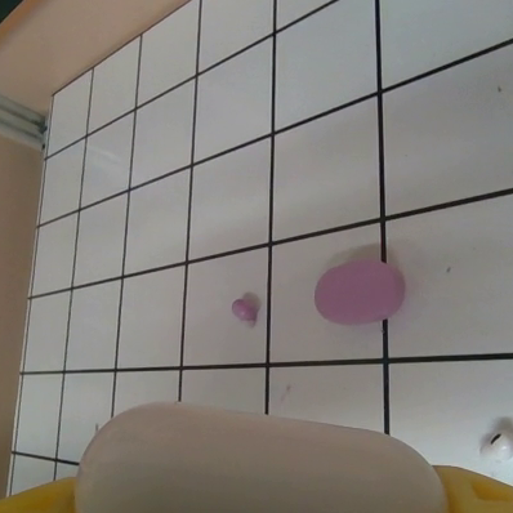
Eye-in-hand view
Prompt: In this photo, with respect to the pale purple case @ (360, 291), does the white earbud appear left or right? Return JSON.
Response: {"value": "right"}

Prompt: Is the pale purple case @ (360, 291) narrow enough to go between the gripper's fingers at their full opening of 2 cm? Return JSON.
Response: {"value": false}

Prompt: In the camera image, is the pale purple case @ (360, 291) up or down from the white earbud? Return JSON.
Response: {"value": "up"}

